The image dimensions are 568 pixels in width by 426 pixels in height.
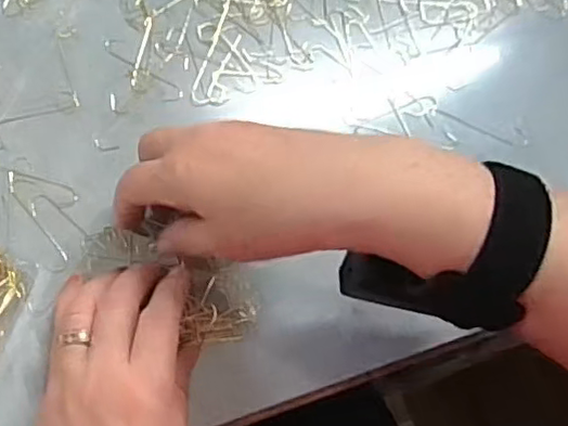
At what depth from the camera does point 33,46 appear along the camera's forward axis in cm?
40.7

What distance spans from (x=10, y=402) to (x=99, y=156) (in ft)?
0.496

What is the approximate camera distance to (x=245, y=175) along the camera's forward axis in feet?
0.952

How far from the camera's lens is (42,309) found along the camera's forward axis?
0.340m

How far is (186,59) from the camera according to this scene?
42.8cm

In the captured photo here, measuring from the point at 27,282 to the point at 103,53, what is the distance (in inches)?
6.46

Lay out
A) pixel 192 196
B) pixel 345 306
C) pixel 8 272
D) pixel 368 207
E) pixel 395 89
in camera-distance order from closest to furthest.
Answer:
pixel 368 207 → pixel 192 196 → pixel 8 272 → pixel 345 306 → pixel 395 89

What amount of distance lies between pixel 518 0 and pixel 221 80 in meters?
0.229

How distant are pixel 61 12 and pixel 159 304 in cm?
22.7

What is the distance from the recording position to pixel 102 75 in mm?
409

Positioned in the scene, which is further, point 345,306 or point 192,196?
point 345,306

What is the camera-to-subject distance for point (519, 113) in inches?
18.35

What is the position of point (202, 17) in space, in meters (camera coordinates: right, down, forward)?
(-0.056, -0.133, 0.442)

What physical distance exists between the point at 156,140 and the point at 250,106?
0.102 metres

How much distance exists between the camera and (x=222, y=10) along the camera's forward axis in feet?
1.466

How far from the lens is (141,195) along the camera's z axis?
32.6 centimetres

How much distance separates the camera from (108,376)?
0.294 meters

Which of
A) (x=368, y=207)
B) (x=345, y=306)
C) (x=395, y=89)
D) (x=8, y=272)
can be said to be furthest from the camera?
(x=395, y=89)

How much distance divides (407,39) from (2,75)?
0.275 metres

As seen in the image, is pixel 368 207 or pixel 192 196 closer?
pixel 368 207

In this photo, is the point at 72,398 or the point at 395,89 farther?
the point at 395,89

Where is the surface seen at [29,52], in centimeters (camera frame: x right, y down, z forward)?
(-16.7, -10.6, 40.4)

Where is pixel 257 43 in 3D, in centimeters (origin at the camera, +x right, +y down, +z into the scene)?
(-1.9, -11.4, 44.4)
